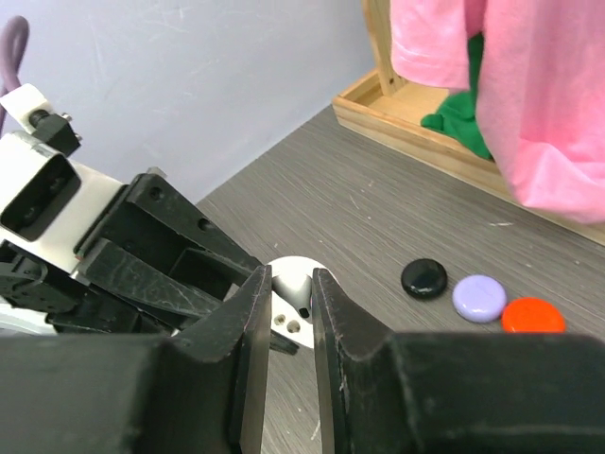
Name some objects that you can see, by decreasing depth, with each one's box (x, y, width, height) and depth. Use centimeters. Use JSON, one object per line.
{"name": "wooden box", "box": [333, 0, 272, 245], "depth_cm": 64.3}
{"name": "green cloth", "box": [421, 33, 71, 126], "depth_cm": 53.9}
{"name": "black round disc", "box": [401, 258, 46, 42], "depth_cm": 39.4}
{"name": "purple round disc", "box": [453, 275, 55, 48], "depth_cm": 35.6}
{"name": "orange round disc", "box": [501, 297, 64, 36], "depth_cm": 33.3}
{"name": "pink cloth", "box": [391, 0, 214, 223], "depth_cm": 32.5}

